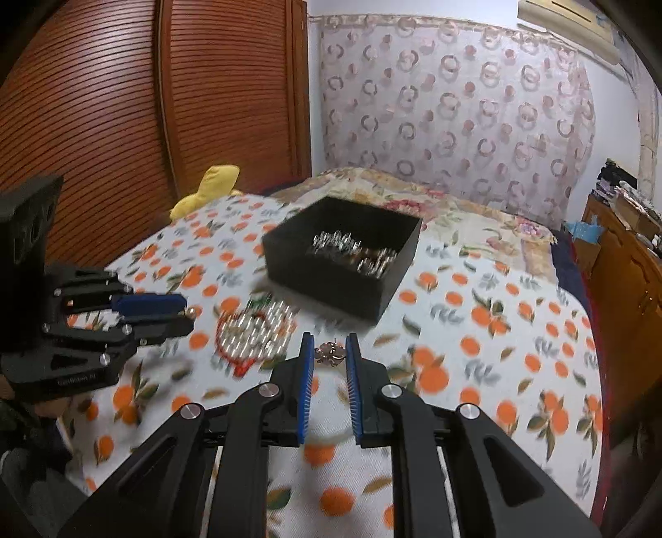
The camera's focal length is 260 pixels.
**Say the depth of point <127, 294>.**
Measured from the camera, point <127, 294> is 14.5 centimeters away.

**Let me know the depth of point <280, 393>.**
The z-distance from the camera to point <280, 393> is 7.7 centimeters.

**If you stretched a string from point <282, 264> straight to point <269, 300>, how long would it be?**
The distance from point <282, 264> to point <269, 300> is 4.0 centimeters.

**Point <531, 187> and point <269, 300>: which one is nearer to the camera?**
Between point <269, 300> and point <531, 187>, the nearer to the camera turns out to be point <269, 300>.

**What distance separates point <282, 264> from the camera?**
From the look of it, point <282, 264> is 24.8 centimeters from the camera.

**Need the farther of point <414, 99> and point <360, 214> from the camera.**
Given point <414, 99> and point <360, 214>, the farther one from the lens is point <414, 99>.

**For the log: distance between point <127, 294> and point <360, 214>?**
In the real scene, point <127, 294> and point <360, 214> are separated by 26.8 centimeters, point to point.

